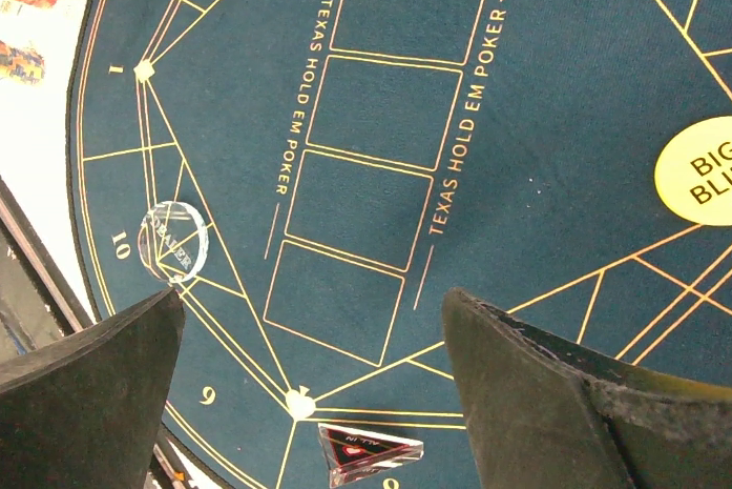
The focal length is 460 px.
Operator: Estimate the left/right move needed to align the gripper with the yellow disc.
Robot: right 18.7 centimetres
Operator: Depth estimate for the yellow disc, please.
Robot: 21.1 centimetres
